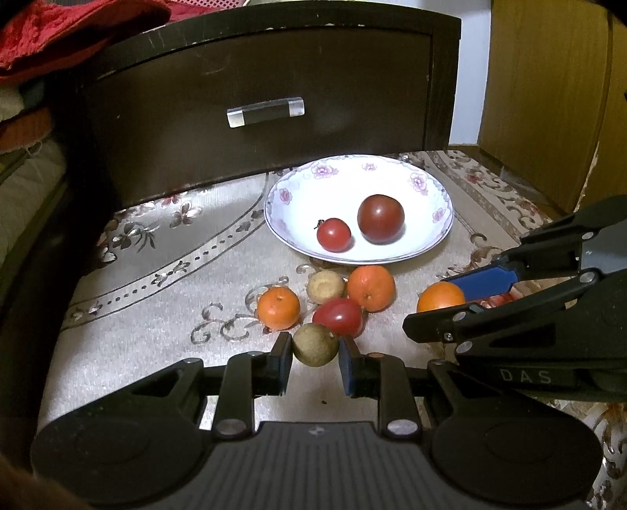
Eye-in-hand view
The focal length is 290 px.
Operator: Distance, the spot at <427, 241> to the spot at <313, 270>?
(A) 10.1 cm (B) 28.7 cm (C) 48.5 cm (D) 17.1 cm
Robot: A
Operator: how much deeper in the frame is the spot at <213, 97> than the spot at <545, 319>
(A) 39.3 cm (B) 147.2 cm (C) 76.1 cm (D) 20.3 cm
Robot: D
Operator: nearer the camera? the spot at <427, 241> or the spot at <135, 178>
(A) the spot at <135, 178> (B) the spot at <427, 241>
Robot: B
